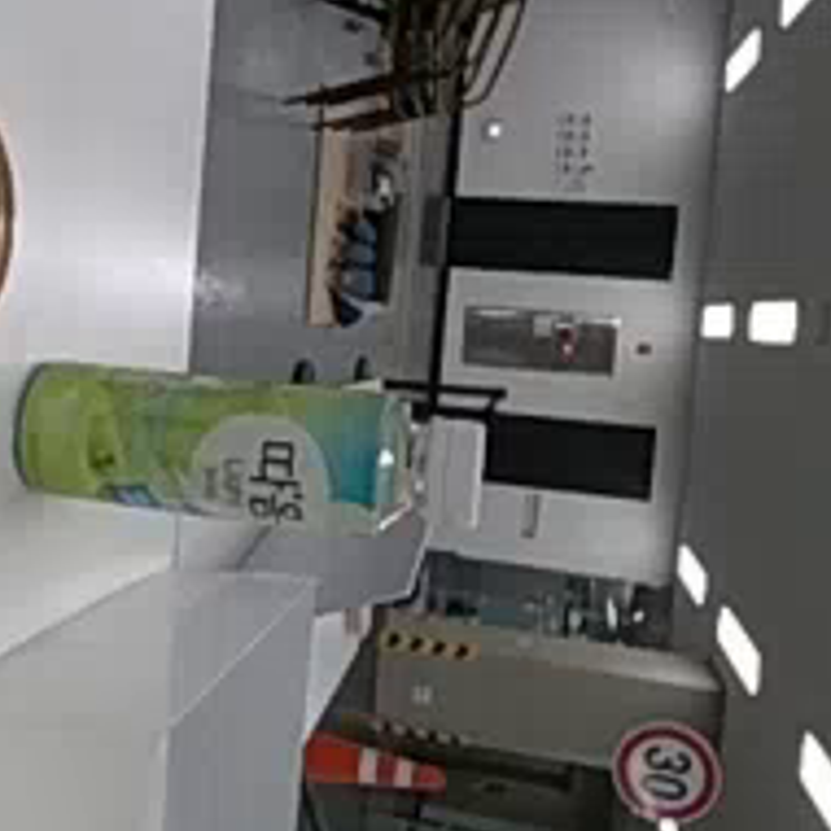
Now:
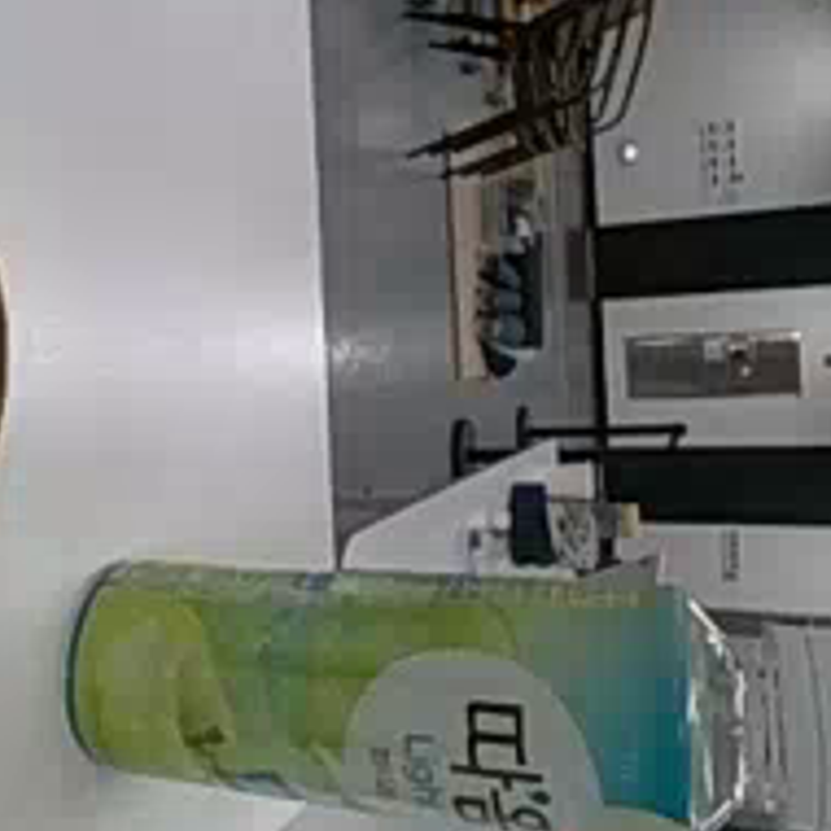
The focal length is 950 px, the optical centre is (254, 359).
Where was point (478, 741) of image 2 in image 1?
[267, 463]
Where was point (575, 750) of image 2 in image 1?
[320, 468]
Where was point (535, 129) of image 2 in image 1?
[407, 94]
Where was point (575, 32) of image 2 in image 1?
[454, 9]
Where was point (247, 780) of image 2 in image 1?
[126, 492]
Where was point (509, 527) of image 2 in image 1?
hidden
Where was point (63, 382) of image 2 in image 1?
[30, 235]
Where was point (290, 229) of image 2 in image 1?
[182, 156]
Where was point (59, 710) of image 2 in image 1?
[7, 454]
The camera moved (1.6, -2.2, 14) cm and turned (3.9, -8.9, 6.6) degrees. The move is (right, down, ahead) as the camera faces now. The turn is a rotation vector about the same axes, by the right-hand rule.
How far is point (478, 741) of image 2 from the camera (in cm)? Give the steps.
Match in image 1: (267, 463)
Lens distortion: small
Corrected for the turn = (267, 463) rotated by (-3.9, 8.9, -6.6) degrees = (433, 520)
Shift in y = 520 - 741 = -221 px
Pixels from centre = 520 - 359 = 161 px
Depth = (focal length * move down - pixels from centre * move ahead) / shift = (950 * (-2.2) - 161 * 14) / (-221) = (-2090 - 2254) / (-221) = -4344 / (-221) = 19.7 cm
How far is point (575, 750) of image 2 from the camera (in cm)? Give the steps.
Match in image 1: (320, 468)
Lens distortion: small
Corrected for the turn = (320, 468) rotated by (-3.9, 8.9, -6.6) degrees = (489, 520)
Shift in y = 520 - 750 = -230 px
Pixels from centre = 520 - 359 = 161 px
Depth = (focal length * move down - pixels from centre * move ahead) / shift = (950 * (-2.2) - 161 * 14) / (-230) = (-2090 - 2254) / (-230) = -4344 / (-230) = 18.9 cm
